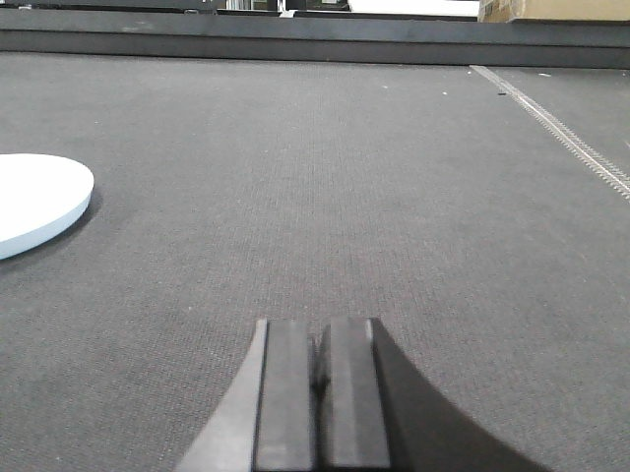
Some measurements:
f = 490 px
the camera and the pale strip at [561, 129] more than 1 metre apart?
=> No
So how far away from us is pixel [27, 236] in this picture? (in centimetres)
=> Approx. 34.7 centimetres
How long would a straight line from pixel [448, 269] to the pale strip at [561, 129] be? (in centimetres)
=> Approx. 39.9 centimetres
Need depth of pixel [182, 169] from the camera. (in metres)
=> Approx. 0.486 metres
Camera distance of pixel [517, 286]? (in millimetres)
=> Approx. 331 millimetres
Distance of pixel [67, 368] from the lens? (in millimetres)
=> Approx. 256 millimetres
